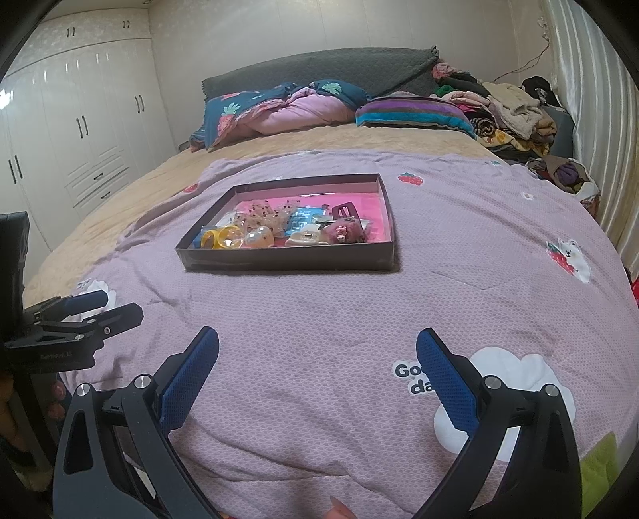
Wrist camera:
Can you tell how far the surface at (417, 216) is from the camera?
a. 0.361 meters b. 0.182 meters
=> a. 0.361 meters
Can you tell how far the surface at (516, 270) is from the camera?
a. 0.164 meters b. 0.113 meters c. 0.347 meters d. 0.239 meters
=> d. 0.239 meters
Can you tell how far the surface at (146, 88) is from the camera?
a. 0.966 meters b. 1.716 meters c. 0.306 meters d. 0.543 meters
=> b. 1.716 meters
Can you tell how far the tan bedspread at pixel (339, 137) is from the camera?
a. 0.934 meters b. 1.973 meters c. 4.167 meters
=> a. 0.934 meters
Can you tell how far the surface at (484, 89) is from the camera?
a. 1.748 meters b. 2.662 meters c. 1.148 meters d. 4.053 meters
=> c. 1.148 meters
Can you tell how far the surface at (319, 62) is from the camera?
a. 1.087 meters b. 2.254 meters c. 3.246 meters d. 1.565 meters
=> d. 1.565 meters
